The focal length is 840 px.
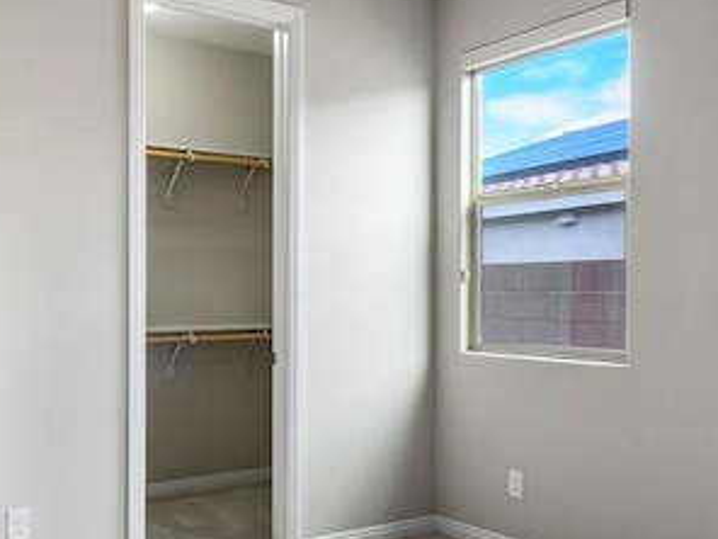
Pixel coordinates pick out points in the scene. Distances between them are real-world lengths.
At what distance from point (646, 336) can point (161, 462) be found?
261 centimetres

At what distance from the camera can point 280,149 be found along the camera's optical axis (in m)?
3.63

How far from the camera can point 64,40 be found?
9.70ft

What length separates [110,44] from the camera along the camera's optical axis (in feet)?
10.1

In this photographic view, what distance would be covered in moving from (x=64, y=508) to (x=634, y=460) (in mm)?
2115

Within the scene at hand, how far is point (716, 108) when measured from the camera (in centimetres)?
311

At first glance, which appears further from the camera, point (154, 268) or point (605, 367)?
point (154, 268)

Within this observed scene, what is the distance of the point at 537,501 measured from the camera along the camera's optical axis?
361cm

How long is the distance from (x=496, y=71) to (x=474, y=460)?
176 cm

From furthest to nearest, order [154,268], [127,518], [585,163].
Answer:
1. [154,268]
2. [585,163]
3. [127,518]

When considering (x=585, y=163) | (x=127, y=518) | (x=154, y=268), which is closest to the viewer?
(x=127, y=518)

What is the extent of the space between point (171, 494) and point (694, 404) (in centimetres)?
271

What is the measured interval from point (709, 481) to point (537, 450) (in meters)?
0.72

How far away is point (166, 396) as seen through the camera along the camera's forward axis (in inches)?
179

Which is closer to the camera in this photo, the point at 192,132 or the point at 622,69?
the point at 622,69

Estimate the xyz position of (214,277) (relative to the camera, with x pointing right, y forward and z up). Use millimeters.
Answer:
(-833, 4752, -49)

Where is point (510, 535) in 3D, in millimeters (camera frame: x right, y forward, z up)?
(645, 3733, -1160)

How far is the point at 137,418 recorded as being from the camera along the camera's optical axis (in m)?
3.05

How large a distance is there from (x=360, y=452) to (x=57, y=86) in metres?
2.04

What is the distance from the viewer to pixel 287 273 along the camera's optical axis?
360cm

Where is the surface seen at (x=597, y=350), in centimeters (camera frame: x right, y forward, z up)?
(93, 351, -33)

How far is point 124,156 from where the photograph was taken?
3089 millimetres
